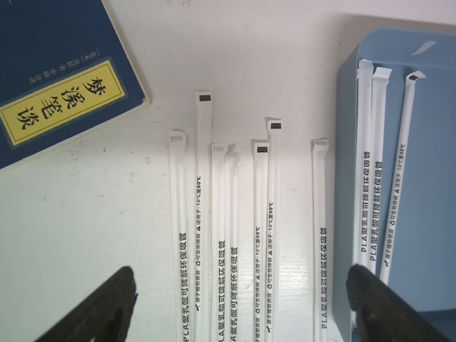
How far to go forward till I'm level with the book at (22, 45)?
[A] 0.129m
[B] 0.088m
[A] 0.129m
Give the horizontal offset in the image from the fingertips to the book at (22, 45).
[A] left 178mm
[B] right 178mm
[A] left 178mm
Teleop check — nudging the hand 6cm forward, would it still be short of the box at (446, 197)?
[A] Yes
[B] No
[A] Yes
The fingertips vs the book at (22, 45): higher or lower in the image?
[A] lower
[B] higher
[A] lower
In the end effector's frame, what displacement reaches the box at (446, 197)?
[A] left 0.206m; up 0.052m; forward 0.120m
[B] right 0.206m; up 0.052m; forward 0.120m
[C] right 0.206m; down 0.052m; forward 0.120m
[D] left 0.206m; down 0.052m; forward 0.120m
[C] right 0.206m; down 0.052m; forward 0.120m
